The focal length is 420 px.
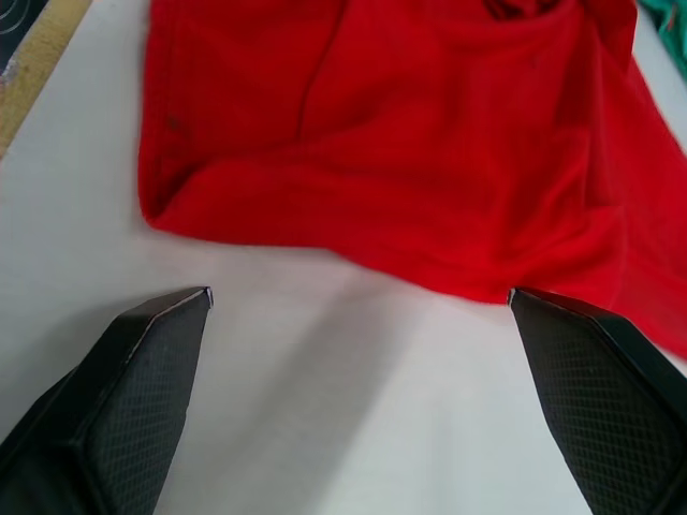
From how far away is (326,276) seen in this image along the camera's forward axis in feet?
0.395

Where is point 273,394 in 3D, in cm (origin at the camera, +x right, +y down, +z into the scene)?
(-1.8, 3.6, 10.7)

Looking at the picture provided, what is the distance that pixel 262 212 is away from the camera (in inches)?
4.35

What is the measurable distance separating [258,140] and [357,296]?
0.171ft

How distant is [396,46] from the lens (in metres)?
0.150

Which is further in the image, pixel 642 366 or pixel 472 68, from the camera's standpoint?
pixel 472 68

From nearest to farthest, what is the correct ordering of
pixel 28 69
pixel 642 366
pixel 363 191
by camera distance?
pixel 642 366 < pixel 28 69 < pixel 363 191

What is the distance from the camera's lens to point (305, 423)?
0.112 metres

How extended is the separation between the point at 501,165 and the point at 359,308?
0.302 feet

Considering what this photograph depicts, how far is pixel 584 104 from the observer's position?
22.0 centimetres

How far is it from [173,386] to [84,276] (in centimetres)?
3.5

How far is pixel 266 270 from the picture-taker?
0.362 ft

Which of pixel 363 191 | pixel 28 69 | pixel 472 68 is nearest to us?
pixel 28 69

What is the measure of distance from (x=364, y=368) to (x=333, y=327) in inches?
0.63

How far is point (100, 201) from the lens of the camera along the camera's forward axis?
96mm

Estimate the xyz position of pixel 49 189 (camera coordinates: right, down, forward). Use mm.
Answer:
(-64, -14, 90)

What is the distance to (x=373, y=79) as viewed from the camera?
0.139 metres

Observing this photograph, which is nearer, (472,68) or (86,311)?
(86,311)

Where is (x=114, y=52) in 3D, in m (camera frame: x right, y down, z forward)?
(-0.056, -0.049, 0.102)

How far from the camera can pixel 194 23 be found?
0.110m

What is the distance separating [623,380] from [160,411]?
2.97 inches

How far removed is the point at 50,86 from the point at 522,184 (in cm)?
16.4

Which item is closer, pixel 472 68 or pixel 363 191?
pixel 363 191
